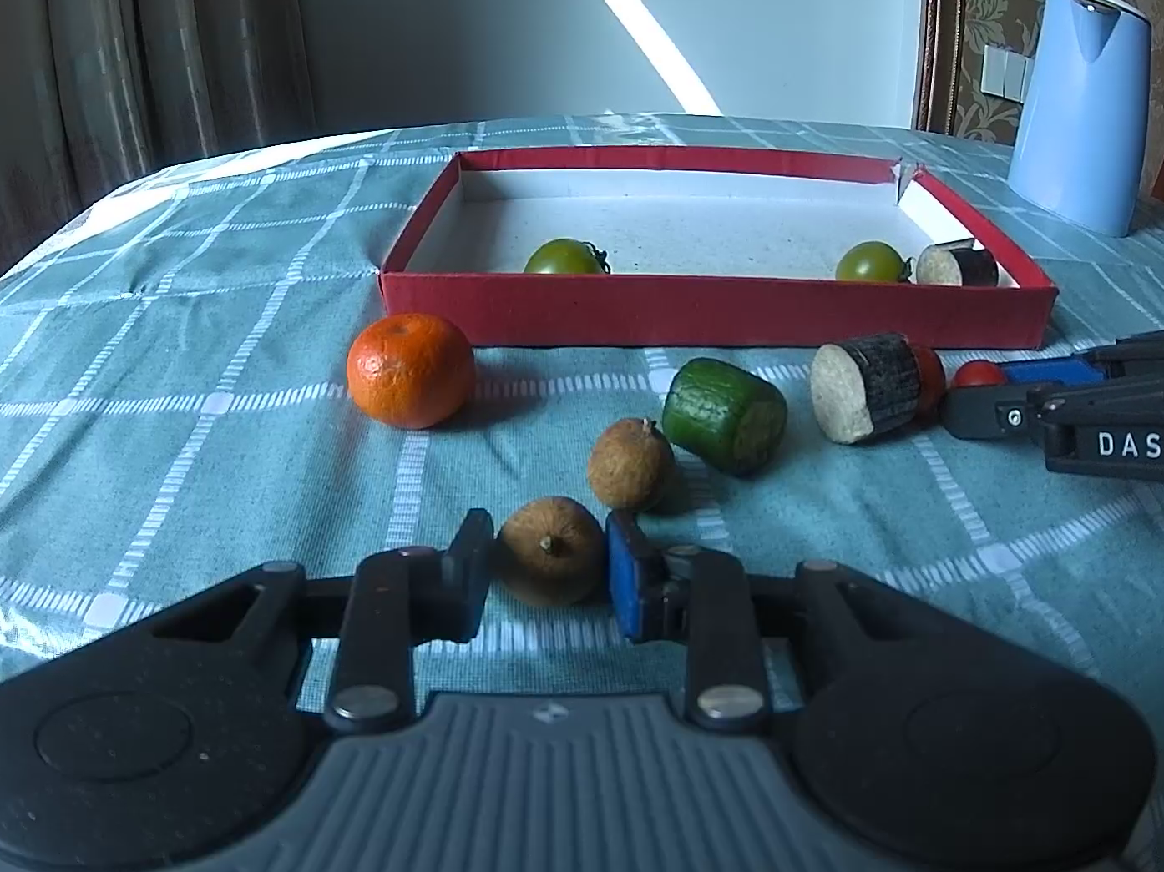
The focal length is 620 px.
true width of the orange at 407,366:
44 mm
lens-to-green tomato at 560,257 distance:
251 mm
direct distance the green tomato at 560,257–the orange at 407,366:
86 mm
